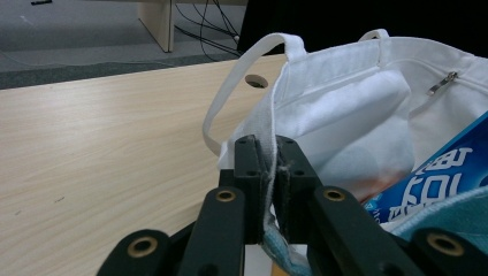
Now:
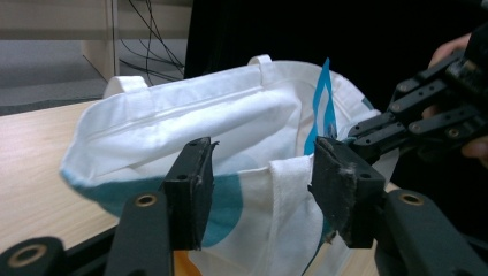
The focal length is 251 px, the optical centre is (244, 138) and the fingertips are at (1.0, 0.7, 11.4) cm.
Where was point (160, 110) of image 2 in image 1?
[306, 89]
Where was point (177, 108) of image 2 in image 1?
[318, 87]
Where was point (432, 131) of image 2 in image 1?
out of view
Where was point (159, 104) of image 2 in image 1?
[307, 79]
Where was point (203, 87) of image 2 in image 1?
[340, 61]
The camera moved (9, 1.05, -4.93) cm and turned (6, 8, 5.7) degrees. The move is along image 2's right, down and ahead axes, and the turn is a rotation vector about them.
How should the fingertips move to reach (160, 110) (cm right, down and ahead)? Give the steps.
Match in image 1: (306, 89)
Lens distortion: small
With the camera's turn undone = (306, 89) rotated by (-6, -8, -5.7) degrees = (266, 113)
Parallax in x = 266 - 160 = 106 px
Pixels from centre = 266 - 244 = 22 px
Depth = (focal length × move right - pixels from centre × move ahead) / parallax = (251 × 9 - 22 × (-4.93)) / 106 = (2259 - (-108.46)) / 106 = 2367.46 / 106 = 22.3 cm
Right of the camera = (x - centre x) × depth / focal length = (160 - 244) × 22.3 / 251 = -7.5 cm
Down from the camera = (y - centre y) × depth / focal length = (110 - 138) × 22.3 / 251 = -2.5 cm
Offset = (right, down, depth) - fingertips = (-7.5, -2.5, 22.3) - (1.0, 0.7, 11.4) = (-8.5, -3.2, 10.9) cm
Is that point where the fingertips would close? no
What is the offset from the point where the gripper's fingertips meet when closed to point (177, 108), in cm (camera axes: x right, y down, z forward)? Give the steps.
Match in image 1: (318, 87)
Lens distortion: small
With the camera's turn undone = (318, 87) rotated by (-6, -8, -5.7) degrees = (276, 110)
Parallax in x = 276 - 177 = 99 px
Pixels from centre = 276 - 244 = 32 px
Depth = (focal length × move right - pixels from centre × move ahead) / parallax = (251 × 9 - 32 × (-4.93)) / 99 = (2259 - (-157.76)) / 99 = 2416.76 / 99 = 24.4 cm
Right of the camera = (x - centre x) × depth / focal length = (177 - 244) × 24.4 / 251 = -6.5 cm
Down from the camera = (y - centre y) × depth / focal length = (108 - 138) × 24.4 / 251 = -2.9 cm
Offset = (right, down, depth) - fingertips = (-6.5, -2.9, 24.4) - (1.0, 0.7, 11.4) = (-7.5, -3.6, 13.0) cm
Is that point where the fingertips would close? no
